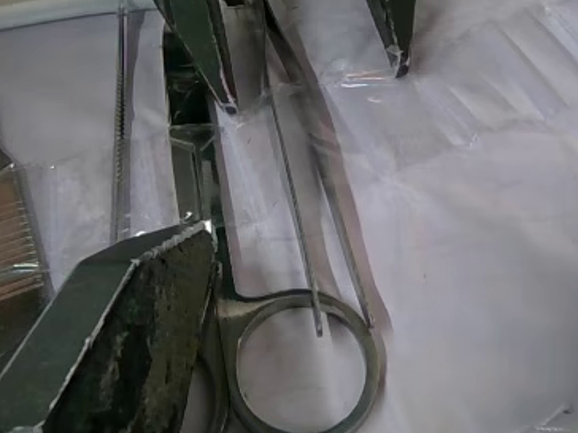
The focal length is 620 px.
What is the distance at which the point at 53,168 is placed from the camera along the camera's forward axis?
13.2 centimetres

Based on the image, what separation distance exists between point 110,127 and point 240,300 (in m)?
0.055

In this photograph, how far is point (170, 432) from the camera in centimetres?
8.4

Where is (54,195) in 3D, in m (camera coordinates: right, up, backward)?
(-0.045, 0.004, -0.127)

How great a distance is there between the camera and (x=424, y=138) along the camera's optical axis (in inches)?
4.75

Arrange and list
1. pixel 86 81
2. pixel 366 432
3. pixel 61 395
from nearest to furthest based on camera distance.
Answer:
pixel 61 395, pixel 366 432, pixel 86 81

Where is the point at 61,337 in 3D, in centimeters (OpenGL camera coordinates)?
(-2.3, -1.2, -6.6)

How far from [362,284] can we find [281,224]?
0.020 metres

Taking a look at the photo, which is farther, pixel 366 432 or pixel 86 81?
pixel 86 81

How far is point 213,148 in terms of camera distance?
12.9 centimetres

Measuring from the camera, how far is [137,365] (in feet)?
0.239

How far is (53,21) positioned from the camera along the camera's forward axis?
0.547ft

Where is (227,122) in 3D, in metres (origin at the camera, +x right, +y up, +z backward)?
(-0.013, 0.020, -0.133)

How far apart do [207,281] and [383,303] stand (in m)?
0.029

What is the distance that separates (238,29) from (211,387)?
9.2cm

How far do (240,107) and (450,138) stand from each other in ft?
0.149

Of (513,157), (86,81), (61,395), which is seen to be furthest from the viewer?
(86,81)

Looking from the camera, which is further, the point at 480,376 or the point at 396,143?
the point at 396,143

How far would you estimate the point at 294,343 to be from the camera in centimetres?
10.1

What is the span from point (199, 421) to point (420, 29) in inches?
3.87

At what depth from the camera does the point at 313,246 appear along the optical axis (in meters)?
0.111

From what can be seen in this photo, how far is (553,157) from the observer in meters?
0.112

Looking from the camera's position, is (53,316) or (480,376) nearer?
(53,316)
